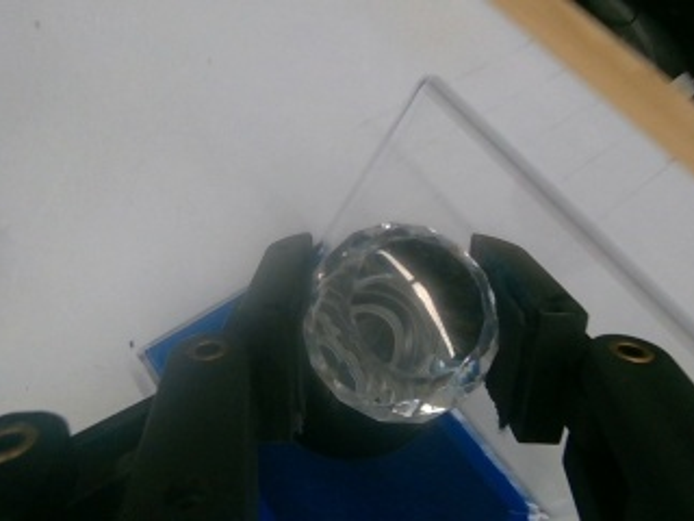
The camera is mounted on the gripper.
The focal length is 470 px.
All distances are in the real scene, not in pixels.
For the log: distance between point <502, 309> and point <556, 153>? ~22.4 centimeters
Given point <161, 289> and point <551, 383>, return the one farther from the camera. Point <161, 289> is the more distant one.
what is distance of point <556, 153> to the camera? Around 27.6 centimeters.
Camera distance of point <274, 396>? It's 8.0 centimeters away.
